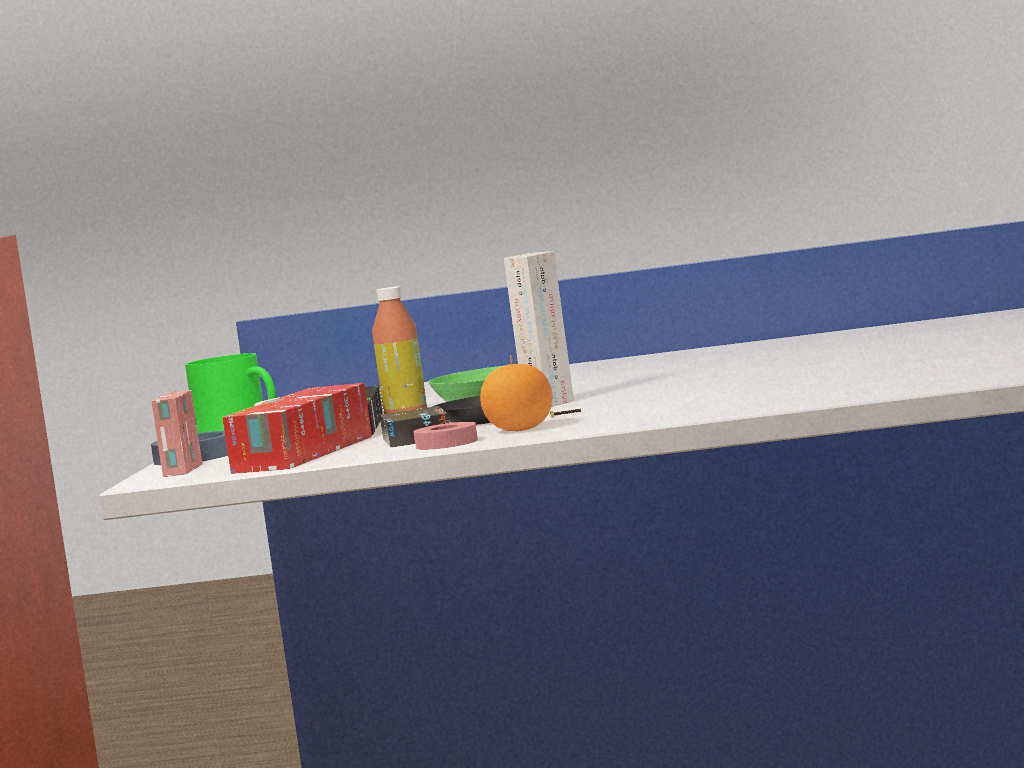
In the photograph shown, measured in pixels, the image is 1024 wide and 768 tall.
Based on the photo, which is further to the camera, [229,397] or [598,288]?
[598,288]

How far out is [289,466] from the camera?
9.819 ft

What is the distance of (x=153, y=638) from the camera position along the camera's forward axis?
7.039 metres

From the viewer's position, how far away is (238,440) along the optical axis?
9.881 feet

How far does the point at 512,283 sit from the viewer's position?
10.655 ft

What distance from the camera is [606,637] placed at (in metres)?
3.771

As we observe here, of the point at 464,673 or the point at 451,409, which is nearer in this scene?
the point at 451,409

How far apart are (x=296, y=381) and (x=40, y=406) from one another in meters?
0.376

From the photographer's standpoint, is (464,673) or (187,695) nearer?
(464,673)

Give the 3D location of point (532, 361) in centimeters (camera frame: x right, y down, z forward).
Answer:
(2.5, -2.7, 324.6)

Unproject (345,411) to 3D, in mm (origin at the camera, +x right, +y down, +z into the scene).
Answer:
(-193, 32, 3132)

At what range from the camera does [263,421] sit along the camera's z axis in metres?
2.996

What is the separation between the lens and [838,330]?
3.680 meters

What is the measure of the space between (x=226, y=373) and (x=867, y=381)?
803 millimetres

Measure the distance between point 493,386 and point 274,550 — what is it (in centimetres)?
88.1

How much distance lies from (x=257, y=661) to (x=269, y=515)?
2786mm

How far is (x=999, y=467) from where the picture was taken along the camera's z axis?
3.675 meters
